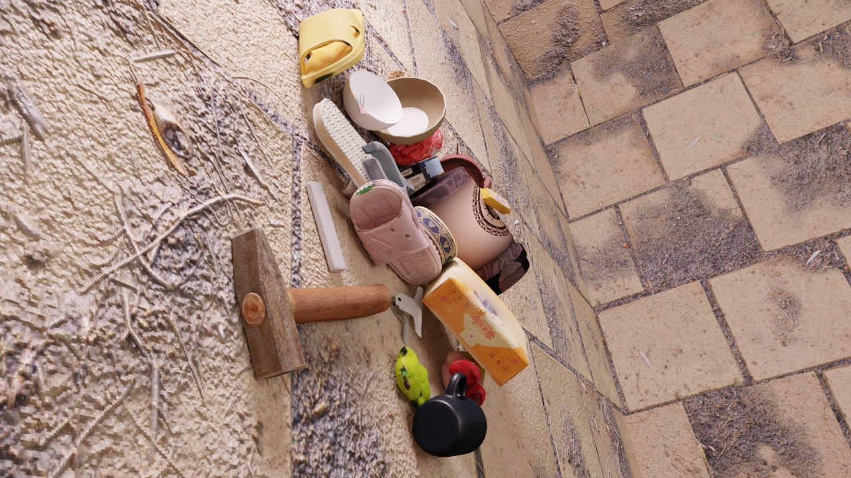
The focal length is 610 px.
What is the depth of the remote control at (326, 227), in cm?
84.4
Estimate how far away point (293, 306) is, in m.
0.744
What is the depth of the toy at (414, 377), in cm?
90.1
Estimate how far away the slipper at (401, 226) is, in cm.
94.6
